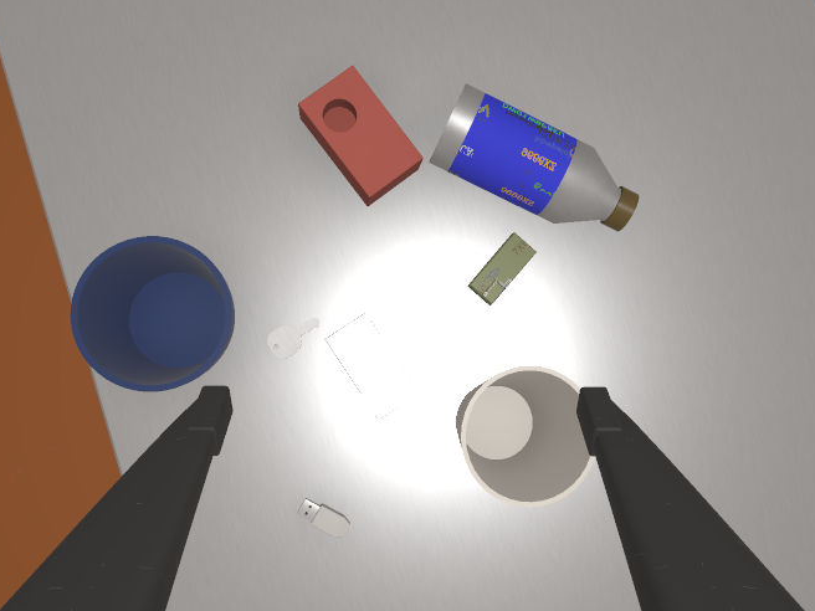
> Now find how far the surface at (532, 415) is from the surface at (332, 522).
16.4 cm
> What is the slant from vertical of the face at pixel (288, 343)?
90°
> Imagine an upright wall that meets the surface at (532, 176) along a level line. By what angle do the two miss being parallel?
56°
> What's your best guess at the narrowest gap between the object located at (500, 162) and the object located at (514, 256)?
1.8 cm
